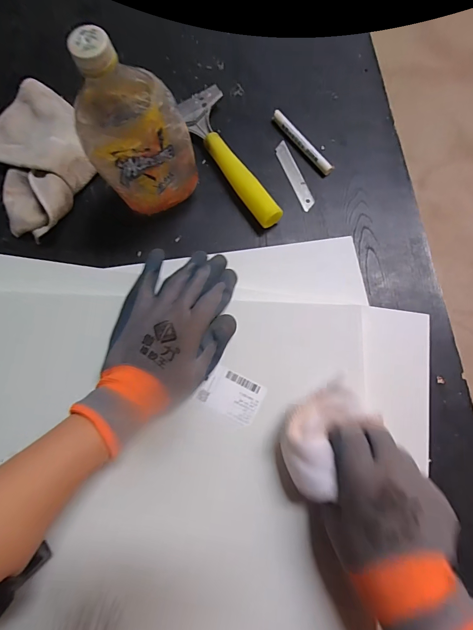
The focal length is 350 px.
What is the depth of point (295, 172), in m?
0.452
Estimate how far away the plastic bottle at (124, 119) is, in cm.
35.2
